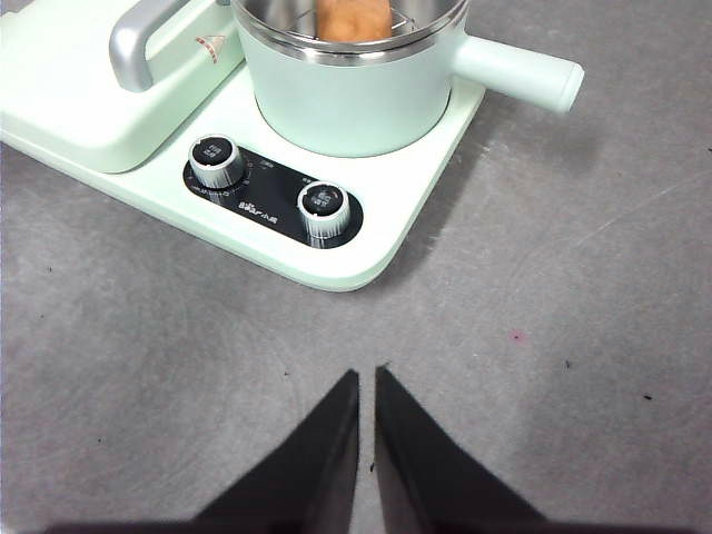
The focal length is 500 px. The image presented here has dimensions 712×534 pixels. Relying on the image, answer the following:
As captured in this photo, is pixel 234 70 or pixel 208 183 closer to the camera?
pixel 208 183

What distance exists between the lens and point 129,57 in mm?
328

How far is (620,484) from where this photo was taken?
1.006 ft

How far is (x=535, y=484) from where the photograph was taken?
0.31 m

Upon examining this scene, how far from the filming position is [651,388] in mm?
336

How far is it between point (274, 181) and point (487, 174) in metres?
0.19

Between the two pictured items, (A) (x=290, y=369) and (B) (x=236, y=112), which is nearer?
(A) (x=290, y=369)

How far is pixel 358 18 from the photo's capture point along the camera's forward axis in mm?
319

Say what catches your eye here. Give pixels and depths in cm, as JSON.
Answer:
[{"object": "steamer", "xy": [356, 100], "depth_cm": 31.7}, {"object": "potato", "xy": [354, 17], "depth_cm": 31.9}]

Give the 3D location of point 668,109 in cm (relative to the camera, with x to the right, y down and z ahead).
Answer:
(28.1, -14.5, 46.8)

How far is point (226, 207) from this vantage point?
0.34 metres

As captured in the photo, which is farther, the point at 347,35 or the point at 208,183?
the point at 208,183

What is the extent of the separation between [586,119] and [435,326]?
255 millimetres

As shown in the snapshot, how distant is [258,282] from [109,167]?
0.13m

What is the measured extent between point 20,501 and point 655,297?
1.449 feet

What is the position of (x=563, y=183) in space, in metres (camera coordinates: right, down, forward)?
(0.167, -0.070, 0.424)

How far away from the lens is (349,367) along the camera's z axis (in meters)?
0.34

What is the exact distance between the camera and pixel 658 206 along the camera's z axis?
412mm
